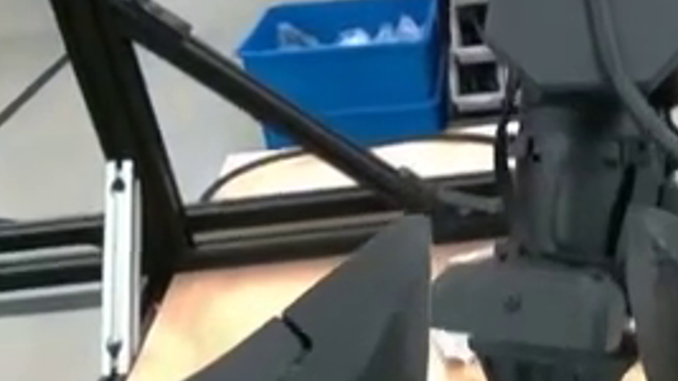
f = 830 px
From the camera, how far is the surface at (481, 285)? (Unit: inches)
10 in from the camera.
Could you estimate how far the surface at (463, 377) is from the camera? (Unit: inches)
Depth: 21 in.
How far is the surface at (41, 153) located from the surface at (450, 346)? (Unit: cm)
Approximately 250 cm.
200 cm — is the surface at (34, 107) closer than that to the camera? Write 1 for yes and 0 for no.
0
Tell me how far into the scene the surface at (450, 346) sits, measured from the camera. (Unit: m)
Maybe 0.55 m.
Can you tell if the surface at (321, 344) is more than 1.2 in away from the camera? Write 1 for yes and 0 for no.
1
